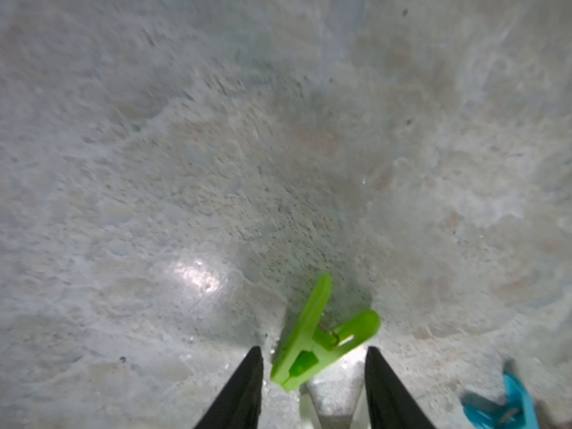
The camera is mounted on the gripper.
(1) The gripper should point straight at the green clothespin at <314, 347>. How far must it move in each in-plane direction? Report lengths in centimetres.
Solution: right: 0.0 centimetres and up: 0.2 centimetres
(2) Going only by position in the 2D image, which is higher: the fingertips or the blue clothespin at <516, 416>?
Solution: the fingertips
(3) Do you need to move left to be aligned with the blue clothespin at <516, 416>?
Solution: no
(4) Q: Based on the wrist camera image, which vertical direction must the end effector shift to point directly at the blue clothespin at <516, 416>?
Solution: down
